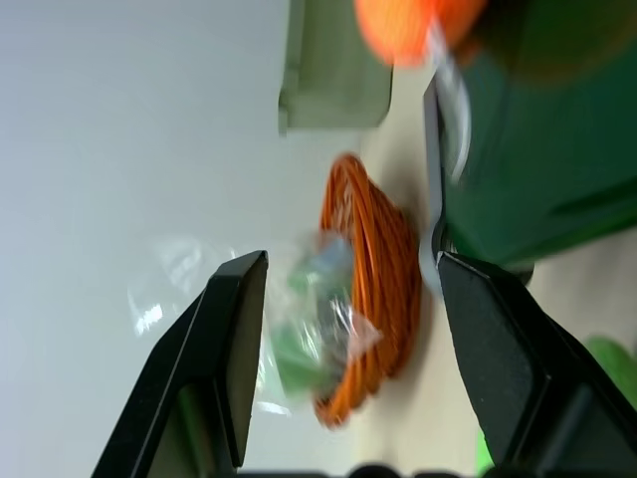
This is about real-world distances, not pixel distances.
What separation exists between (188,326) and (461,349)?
0.062m

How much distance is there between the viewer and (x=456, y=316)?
0.315 ft

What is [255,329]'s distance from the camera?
86 mm

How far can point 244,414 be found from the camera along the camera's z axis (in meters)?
0.075

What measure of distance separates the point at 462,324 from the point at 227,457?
58 millimetres

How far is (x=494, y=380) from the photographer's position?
7.4 centimetres

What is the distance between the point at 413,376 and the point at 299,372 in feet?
0.313

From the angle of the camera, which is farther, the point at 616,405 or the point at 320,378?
the point at 320,378

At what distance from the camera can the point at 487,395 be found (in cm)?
7.8

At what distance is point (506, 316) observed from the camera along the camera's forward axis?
70 millimetres

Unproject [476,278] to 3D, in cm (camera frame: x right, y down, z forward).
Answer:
(3.3, 0.8, 8.2)

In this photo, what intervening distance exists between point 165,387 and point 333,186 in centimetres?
39.6

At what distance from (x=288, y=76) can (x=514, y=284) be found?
44.8 centimetres

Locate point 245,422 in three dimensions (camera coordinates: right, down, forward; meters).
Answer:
(-0.014, 0.035, 0.075)

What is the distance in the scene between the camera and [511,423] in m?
0.071

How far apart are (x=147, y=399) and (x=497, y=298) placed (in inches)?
2.48

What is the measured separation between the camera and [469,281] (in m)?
0.086

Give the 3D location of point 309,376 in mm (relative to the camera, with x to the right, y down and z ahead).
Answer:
(-8, 116, 335)

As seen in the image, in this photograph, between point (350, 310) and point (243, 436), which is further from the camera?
point (350, 310)

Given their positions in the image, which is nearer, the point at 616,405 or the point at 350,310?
the point at 616,405

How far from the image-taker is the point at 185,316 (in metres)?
0.072
